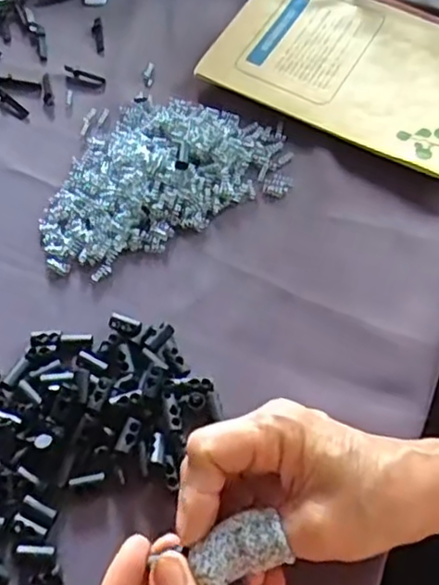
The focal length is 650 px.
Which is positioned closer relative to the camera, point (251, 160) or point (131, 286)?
point (131, 286)

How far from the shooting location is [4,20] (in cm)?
51.1

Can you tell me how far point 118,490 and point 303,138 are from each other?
0.260m

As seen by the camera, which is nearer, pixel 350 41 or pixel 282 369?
pixel 282 369

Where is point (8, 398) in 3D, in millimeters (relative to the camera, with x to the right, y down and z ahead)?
(-116, 57, 360)

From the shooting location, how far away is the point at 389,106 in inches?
18.20

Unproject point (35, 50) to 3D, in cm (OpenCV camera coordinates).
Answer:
(-14.9, -19.7, 49.9)

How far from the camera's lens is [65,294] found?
0.397 meters

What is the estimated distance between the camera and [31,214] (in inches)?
16.72

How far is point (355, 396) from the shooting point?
37.3cm

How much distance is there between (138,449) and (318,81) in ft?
0.949

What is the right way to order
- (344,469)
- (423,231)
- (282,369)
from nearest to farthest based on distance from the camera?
1. (344,469)
2. (282,369)
3. (423,231)

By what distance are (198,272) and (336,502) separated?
6.43 inches

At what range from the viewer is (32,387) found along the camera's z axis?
1.189 ft

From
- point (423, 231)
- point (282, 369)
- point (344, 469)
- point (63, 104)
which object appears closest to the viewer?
point (344, 469)

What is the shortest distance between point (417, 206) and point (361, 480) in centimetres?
21.1

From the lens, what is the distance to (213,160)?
1.436 ft

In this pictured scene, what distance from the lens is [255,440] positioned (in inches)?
11.52

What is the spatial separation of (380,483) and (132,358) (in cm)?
14.7

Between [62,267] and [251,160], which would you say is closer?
[62,267]

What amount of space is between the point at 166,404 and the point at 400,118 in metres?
0.259

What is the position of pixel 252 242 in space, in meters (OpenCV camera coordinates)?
(0.020, -0.033, 0.418)

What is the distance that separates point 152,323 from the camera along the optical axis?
0.384m
